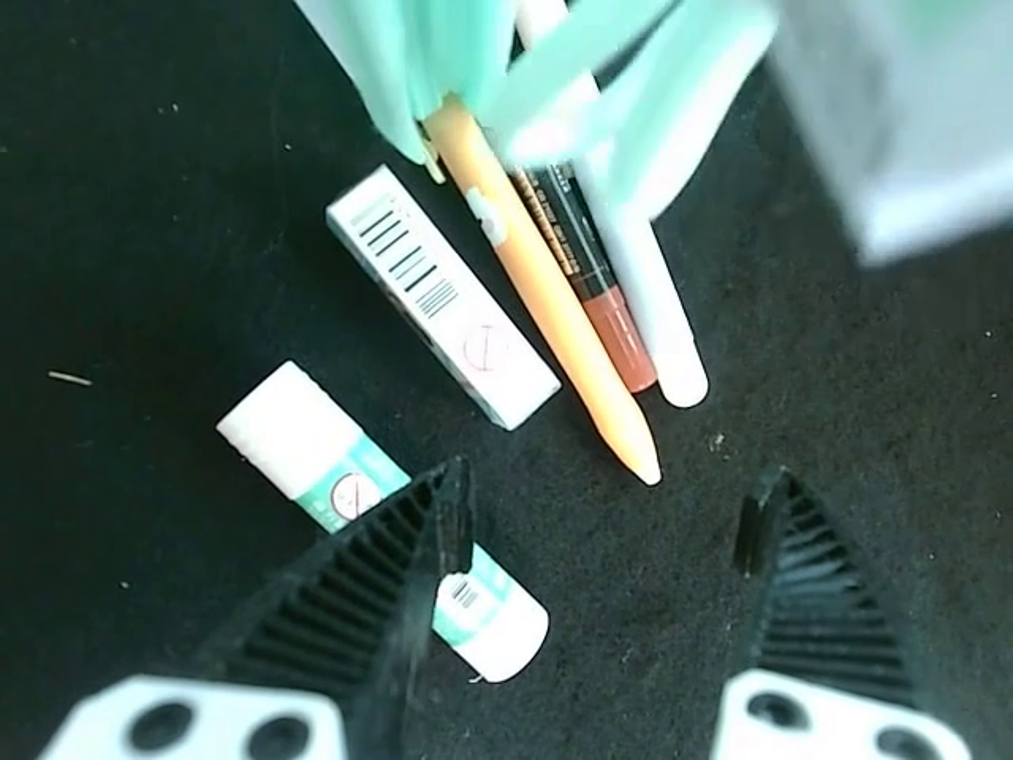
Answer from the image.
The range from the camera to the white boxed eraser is 161 mm.
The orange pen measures 11 mm across.
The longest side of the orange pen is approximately 106 mm.
